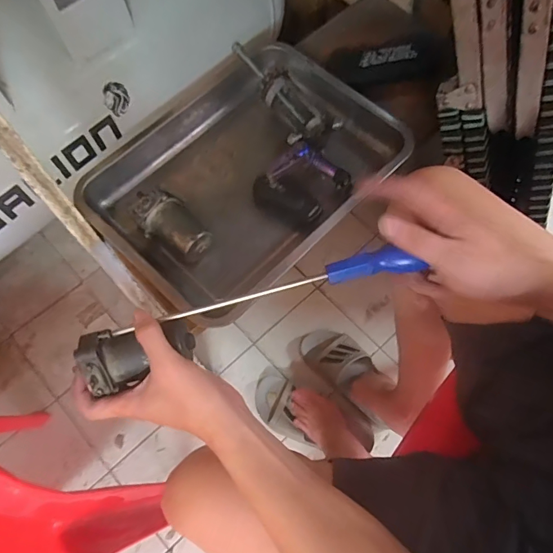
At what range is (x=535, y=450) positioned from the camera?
390 millimetres

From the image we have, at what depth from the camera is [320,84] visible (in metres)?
0.66

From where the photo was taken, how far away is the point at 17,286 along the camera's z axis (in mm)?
990

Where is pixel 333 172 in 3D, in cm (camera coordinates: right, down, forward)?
(7.7, -13.4, 58.8)

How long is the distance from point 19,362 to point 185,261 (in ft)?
1.96

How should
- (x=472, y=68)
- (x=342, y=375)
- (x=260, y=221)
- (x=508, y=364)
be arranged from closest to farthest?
(x=508, y=364) < (x=472, y=68) < (x=260, y=221) < (x=342, y=375)

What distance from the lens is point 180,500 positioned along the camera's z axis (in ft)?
1.20

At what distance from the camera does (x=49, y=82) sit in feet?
2.36

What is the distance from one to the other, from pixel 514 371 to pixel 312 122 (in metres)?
0.41

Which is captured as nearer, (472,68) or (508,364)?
(508,364)

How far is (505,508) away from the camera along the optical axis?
1.170ft

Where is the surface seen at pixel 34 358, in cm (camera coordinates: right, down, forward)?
(-53.5, 18.6, 92.6)

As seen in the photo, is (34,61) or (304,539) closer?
(304,539)

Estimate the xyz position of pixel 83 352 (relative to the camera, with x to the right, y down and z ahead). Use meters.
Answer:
(-0.162, 0.066, 0.351)

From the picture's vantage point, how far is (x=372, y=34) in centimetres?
75.1

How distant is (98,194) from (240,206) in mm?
190

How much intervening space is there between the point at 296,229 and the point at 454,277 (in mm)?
292

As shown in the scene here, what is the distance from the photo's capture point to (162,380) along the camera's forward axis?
33.7cm

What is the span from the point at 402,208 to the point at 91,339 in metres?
0.29

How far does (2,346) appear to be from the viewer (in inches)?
36.85

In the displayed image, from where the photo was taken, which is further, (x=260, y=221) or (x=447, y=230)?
(x=260, y=221)

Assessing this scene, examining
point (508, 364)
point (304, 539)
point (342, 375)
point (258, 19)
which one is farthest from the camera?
point (258, 19)

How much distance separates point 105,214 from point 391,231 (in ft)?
1.35
